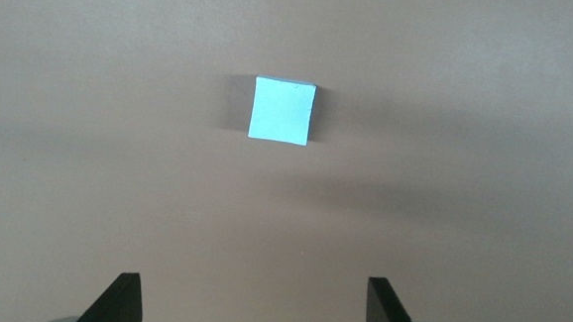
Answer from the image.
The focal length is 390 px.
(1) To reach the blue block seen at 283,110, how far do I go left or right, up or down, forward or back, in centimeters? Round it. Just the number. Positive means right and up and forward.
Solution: (1, 9, 22)
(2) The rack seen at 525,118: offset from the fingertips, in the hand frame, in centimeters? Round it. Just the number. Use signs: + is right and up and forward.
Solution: no rack visible
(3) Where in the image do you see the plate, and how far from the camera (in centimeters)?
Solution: not in the image
